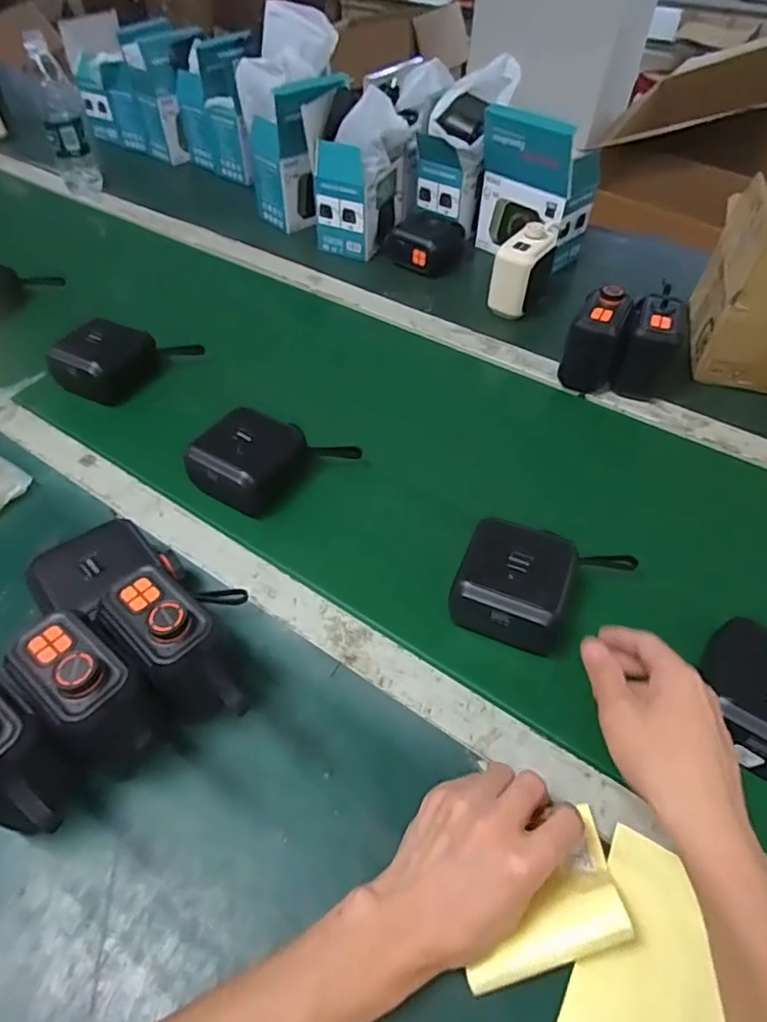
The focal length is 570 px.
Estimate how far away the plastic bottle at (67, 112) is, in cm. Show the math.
Opposite edges: (39, 31), (83, 194)
Actual size ≈ 28.9 cm
Size in the image = √((83 - 39)² + (194 - 31)²) = 169 px
Depth = focal length × actual size / size in the image = 570 × 28.9 / 169 = 97.5 cm
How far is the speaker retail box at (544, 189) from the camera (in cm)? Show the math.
Opposite edges: (553, 119), (553, 274)
Actual size ≈ 22.5 cm
Size in the image = 274 - 119 = 155 px
Depth = focal length × actual size / size in the image = 570 × 22.5 / 155 = 82.7 cm
